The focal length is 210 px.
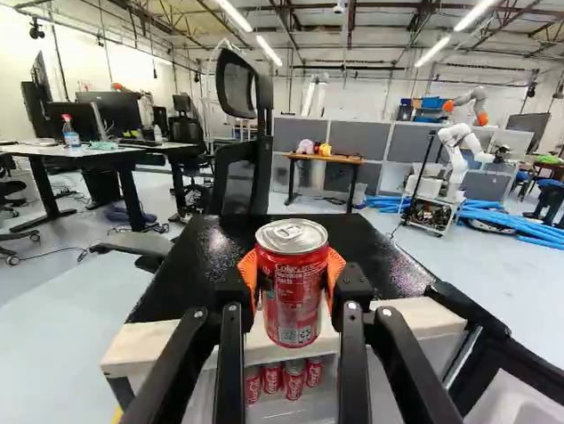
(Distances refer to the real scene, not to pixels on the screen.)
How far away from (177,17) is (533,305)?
8586 millimetres

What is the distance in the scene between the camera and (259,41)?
584.4 cm

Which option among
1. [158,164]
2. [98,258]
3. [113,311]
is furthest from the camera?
[158,164]

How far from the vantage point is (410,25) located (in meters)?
5.46

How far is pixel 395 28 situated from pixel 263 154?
772.2cm

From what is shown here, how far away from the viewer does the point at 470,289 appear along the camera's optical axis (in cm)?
153.1

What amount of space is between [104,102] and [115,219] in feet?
3.74

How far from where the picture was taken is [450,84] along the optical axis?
6.13m

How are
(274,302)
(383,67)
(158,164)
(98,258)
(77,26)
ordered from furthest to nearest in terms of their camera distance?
(383,67) > (77,26) > (158,164) > (98,258) > (274,302)

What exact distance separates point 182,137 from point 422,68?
7.18 metres

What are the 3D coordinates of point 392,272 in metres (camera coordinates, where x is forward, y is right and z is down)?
(0.361, 0.193, 0.105)

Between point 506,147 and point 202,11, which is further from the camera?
point 202,11

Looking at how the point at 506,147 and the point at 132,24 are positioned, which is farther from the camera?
the point at 132,24

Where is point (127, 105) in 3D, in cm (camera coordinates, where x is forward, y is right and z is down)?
(201.1, -140.3, -96.6)

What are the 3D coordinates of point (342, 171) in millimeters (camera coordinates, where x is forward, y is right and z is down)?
(3261, 935, -616)

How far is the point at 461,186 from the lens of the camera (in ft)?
9.68

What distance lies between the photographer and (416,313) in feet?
0.90

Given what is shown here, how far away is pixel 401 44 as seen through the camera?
597.5 cm

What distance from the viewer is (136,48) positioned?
6.49 meters

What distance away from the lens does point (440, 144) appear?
8.461ft

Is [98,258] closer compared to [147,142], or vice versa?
[98,258]

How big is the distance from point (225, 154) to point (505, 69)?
28.371 feet

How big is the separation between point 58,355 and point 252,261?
4.823ft
